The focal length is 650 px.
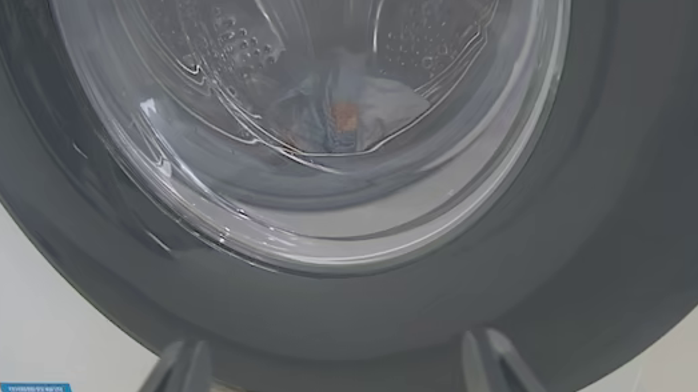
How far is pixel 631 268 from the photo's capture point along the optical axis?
27.5cm

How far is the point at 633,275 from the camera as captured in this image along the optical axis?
0.901 ft

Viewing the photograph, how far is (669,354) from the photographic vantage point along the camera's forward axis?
0.863 metres

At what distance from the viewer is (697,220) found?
25.7cm

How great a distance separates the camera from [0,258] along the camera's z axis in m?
0.488

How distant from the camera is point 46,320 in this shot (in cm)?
51.6

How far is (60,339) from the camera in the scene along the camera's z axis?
1.722ft
